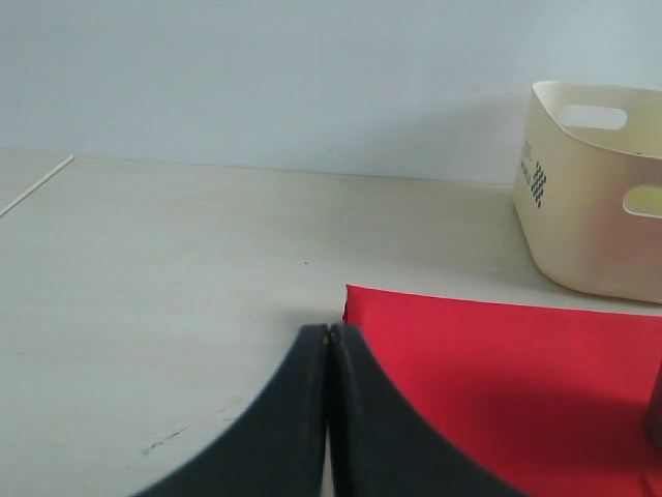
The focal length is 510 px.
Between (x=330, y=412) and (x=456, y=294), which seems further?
(x=456, y=294)

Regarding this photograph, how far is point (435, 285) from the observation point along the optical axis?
47.6 cm

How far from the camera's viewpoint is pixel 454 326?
409 mm

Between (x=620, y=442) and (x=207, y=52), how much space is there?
56.9 cm

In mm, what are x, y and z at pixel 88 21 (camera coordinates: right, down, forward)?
(-290, -246, 619)

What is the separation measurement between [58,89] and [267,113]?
0.272 metres

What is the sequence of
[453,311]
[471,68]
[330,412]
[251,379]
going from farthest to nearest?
[471,68] → [453,311] → [251,379] → [330,412]

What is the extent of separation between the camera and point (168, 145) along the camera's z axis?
68.8 centimetres

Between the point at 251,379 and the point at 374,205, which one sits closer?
the point at 251,379

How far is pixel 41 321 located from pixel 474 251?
0.405m

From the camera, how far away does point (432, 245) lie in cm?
54.0

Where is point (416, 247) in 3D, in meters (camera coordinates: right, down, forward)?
(0.092, 0.024, 0.535)

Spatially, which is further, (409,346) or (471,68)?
(471,68)

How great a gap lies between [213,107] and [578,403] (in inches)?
20.57

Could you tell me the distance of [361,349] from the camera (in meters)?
0.099

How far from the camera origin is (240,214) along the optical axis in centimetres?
58.1

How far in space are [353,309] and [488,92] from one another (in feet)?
1.181

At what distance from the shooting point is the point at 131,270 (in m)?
0.475

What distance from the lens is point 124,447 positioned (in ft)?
1.045

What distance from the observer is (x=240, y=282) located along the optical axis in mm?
466

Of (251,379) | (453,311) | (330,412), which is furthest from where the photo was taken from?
(453,311)

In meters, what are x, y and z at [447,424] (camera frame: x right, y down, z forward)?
(0.076, 0.127, 0.328)
